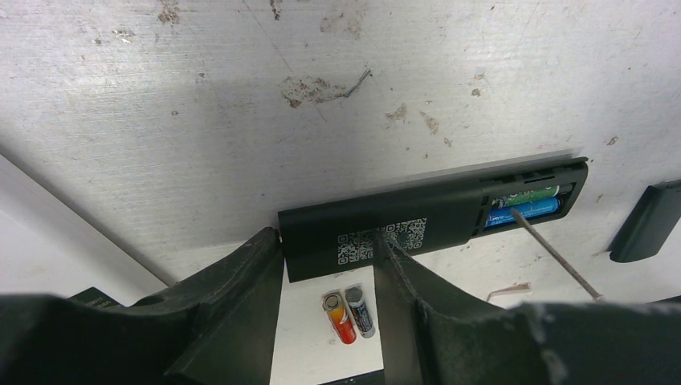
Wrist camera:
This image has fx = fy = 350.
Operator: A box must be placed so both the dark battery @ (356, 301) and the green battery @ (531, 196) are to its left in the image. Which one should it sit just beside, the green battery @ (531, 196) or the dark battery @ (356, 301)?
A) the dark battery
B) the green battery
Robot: B
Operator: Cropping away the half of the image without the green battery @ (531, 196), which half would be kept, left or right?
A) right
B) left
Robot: A
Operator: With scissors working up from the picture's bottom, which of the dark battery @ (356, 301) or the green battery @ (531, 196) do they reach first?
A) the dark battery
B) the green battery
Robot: A
